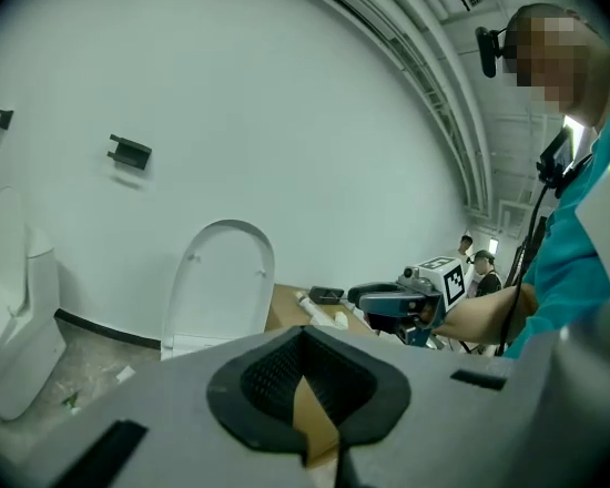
point (364, 129) range from camera = 36.9 in
point (213, 244) range from camera = 21.4 in
point (284, 292) range from camera = 36.6 in
point (258, 252) range from camera = 25.4 in
point (383, 155) range from camera = 42.1 in
point (293, 99) range from camera = 27.5 in
